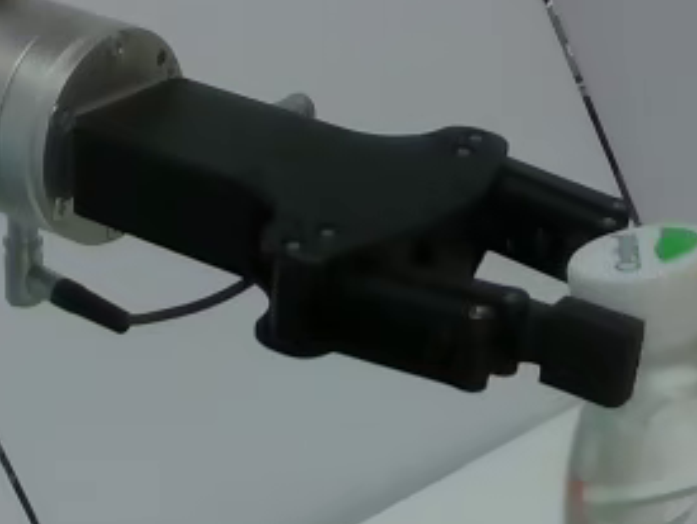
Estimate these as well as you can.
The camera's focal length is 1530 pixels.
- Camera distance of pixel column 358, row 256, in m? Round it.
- About 0.33 m.
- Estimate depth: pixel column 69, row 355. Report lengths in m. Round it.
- Maybe 0.85 m.
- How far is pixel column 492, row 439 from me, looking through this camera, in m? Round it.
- I'd say 0.92 m.
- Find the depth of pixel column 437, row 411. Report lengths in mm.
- Looks like 910 mm.
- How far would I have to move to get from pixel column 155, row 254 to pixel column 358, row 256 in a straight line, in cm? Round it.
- 54 cm or so.
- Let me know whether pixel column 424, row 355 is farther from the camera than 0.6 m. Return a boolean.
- False
